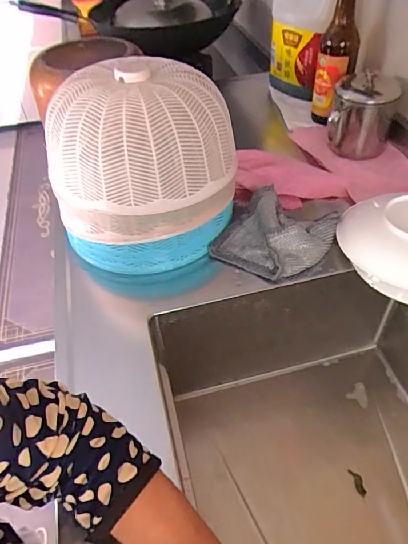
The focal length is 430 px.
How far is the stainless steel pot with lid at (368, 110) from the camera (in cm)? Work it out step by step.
Edges: (374, 71), (348, 159)
Real size ≈ 15.3 cm
Apparent size = sqrt((374 - 348)^2 + (159 - 71)^2) = 92 px
Distance from the camera = focal length * real size / apparent size = 430 * 15.3 / 92 = 71.5 cm
